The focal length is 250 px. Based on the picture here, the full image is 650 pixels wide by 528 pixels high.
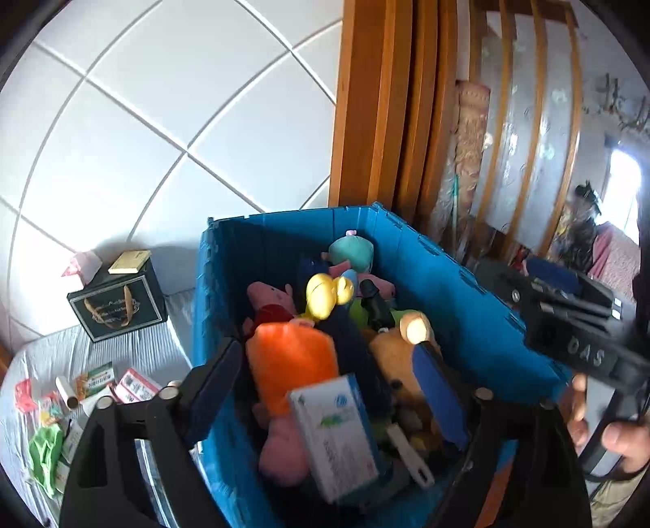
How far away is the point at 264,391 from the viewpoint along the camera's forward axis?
0.23m

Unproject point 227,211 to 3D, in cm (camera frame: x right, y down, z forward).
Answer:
(-28.6, -18.7, 68.3)

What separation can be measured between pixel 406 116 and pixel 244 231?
649mm

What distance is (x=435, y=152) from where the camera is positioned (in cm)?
79.4

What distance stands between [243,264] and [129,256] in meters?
0.35

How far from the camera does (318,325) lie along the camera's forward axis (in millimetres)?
318

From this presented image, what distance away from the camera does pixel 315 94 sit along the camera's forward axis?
612 mm

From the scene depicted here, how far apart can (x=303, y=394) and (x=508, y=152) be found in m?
1.44

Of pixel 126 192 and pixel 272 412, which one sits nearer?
pixel 272 412

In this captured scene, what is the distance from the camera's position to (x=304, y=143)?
69.3 cm

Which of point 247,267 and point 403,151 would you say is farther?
point 403,151

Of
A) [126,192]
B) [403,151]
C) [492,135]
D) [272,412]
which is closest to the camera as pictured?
[272,412]

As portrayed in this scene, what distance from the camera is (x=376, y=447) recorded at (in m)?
0.21

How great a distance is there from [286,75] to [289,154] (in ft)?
0.83

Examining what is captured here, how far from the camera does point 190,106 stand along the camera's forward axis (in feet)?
1.51

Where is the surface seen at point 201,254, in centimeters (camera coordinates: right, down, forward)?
(-20.0, -3.3, 37.0)

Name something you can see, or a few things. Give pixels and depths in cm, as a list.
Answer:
- blue crate [447,276]: 39.3 cm
- tiled wall [163,102]: 41.3 cm

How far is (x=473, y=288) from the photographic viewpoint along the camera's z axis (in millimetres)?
342
